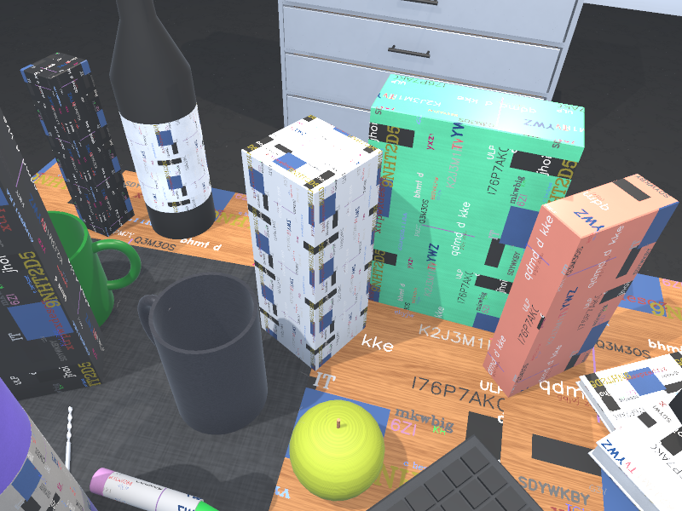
### Between point [95, 62] and point [14, 433], what's closest to the camera?
Point [14, 433]

### Quick one: how much further out is point [661, 359] than point [638, 223]?
Approx. 135 millimeters

### From where this photo was taken, how far away is point [292, 305]?
Approx. 460 millimeters

### Compute the depth difference, point [200, 218] minus the box at [312, 234].
Approx. 236 millimeters

### How far into the scene is point [88, 370], counting from the camera?
Approx. 465 millimeters

